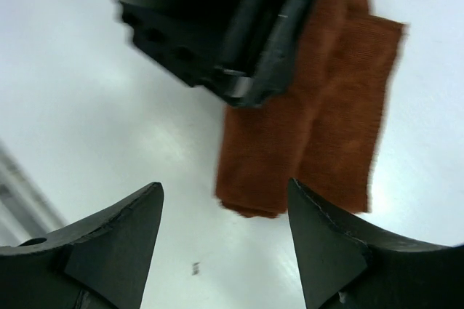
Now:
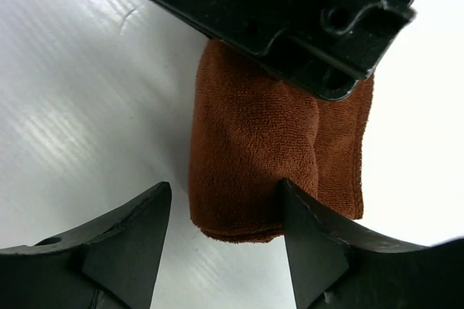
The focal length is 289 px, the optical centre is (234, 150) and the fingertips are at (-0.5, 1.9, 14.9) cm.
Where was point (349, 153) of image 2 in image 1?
[358, 154]
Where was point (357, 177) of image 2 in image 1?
[366, 175]
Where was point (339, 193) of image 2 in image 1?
[348, 188]
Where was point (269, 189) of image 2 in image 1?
[277, 184]
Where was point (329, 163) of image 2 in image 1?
[340, 162]
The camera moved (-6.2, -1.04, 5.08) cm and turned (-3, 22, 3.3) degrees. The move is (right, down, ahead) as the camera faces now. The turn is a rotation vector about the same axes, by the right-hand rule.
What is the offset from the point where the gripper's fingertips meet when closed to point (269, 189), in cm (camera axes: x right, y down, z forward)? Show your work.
Match in image 1: (277, 184)
Lens distortion: small
Corrected for the turn = (277, 184) rotated by (3, -22, -3.3) degrees = (166, 170)
Shift in x = 166 - 269 = -103 px
Pixels from centre = 166 - 234 = -68 px
Depth = (focal length * move right - pixels from centre * move ahead) / shift = (289 * (-6.2) - (-68) * 5.08) / (-103) = (-1791.8 - (-345.44)) / (-103) = -1446.36 / (-103) = 14.0 cm
Right of the camera = (x - centre x) * depth / focal length = (269 - 234) * 14.0 / 289 = 1.7 cm
Down from the camera = (y - centre y) * depth / focal length = (189 - 150) * 14.0 / 289 = 1.9 cm
From the fingertips = (right, down, depth) - fingertips = (1.7, 1.9, 14.0) - (-0.5, 1.9, 14.9) = (2.2, 0.0, -0.9) cm
Would closing now pinch that exact spot? maybe
